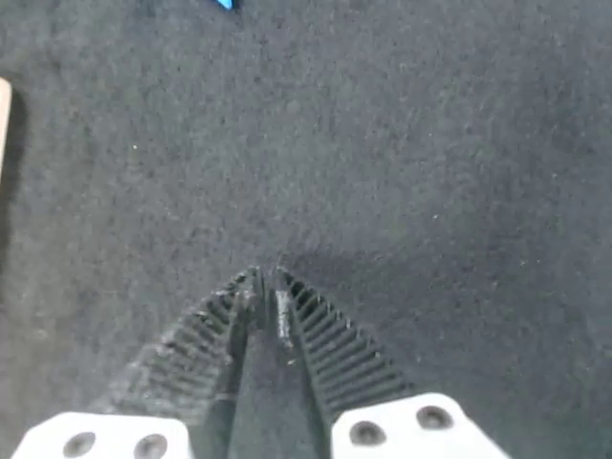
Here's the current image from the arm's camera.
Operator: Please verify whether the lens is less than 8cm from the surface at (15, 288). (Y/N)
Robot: N
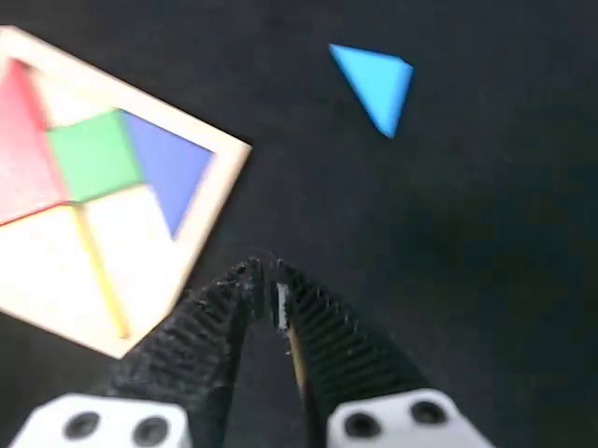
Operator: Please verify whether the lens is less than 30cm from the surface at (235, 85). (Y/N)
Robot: Y
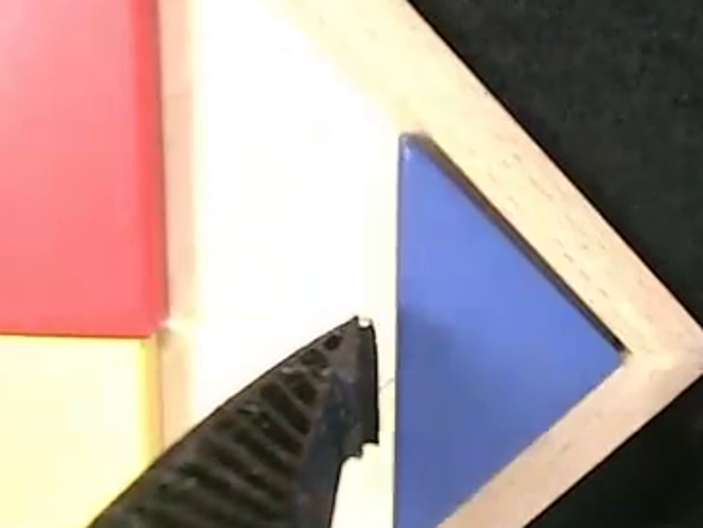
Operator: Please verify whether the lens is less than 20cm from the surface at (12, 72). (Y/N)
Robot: Y
